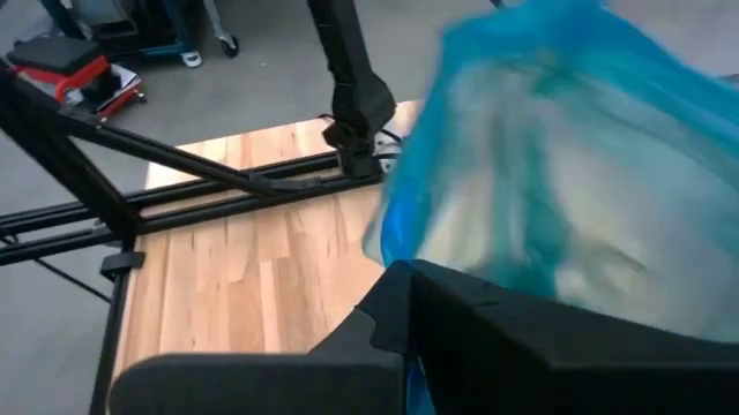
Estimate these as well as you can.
the spot at pixel 208,85/the spot at pixel 430,291 farther from lens: The spot at pixel 208,85.
nearest pick (the spot at pixel 300,295, the spot at pixel 73,318): The spot at pixel 300,295.
the spot at pixel 40,180 depth from viewpoint: 1.69 metres.
distance the spot at pixel 667,37 to the spot at pixel 40,180: 3.43 metres.
the spot at pixel 141,144 vs the spot at pixel 667,37 farther: The spot at pixel 667,37.
